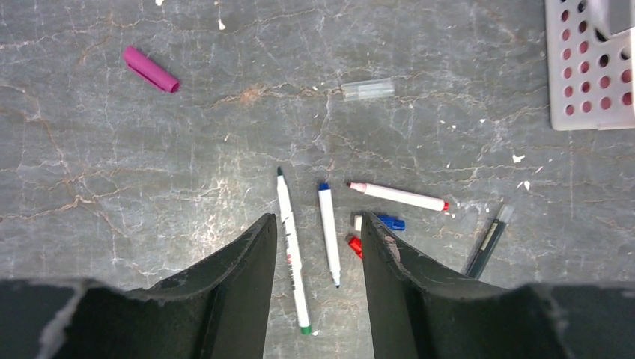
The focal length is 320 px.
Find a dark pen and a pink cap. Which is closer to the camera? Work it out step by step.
Dark pen: at (477, 265), depth ≈ 27.4 cm
Pink cap: at (139, 63), depth ≈ 23.3 cm
Depths: 23.3 < 27.4
Closer to the camera: pink cap
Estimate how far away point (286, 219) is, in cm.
25.2
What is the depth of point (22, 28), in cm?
23.2
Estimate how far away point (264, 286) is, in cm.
11.3
